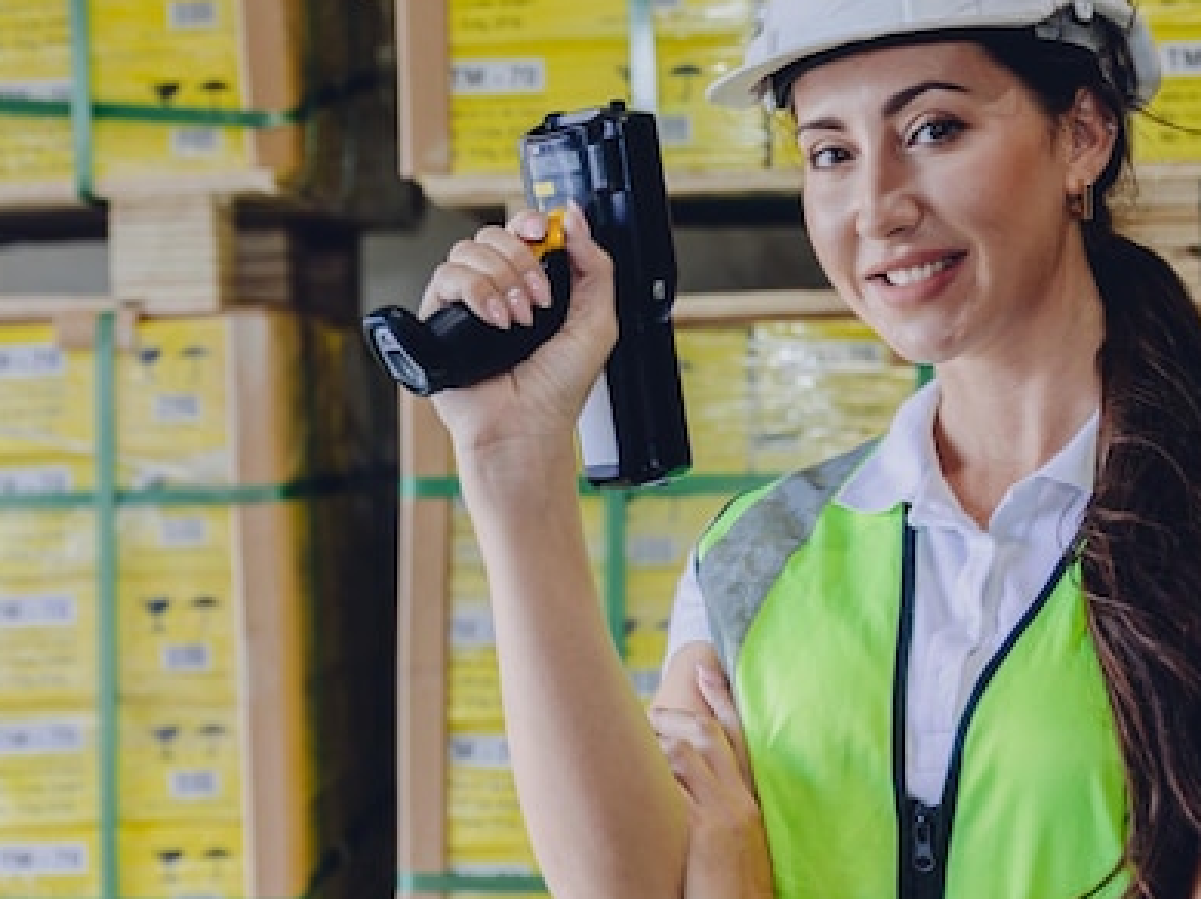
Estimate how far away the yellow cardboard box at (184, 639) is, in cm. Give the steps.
Edges: (176, 574), (176, 703)
Real size ≈ 23.1 cm
Apparent size = 703 - 574 = 129 px
Focal length ≈ 1610 px
Distance = focal length × real size / apparent size = 1610 × 23.1 / 129 = 288.3 cm
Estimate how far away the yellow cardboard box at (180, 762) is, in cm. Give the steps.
Edges: (118, 762), (242, 762)
Real size ≈ 22.3 cm
Apparent size = 242 - 118 = 124 px
Distance = focal length × real size / apparent size = 1610 × 22.3 / 124 = 289.5 cm
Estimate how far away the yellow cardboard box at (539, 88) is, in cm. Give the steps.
Edges: (448, 93), (630, 93)
Real size ≈ 31.0 cm
Apparent size = 630 - 448 = 182 px
Distance = focal length × real size / apparent size = 1610 × 31.0 / 182 = 274.2 cm
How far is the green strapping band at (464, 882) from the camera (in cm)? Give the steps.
Edges: (399, 882), (544, 883)
Real size ≈ 25.6 cm
Apparent size = √((544 - 399)² + (883 - 882)²) = 145 px
Distance = focal length × real size / apparent size = 1610 × 25.6 / 145 = 284.2 cm
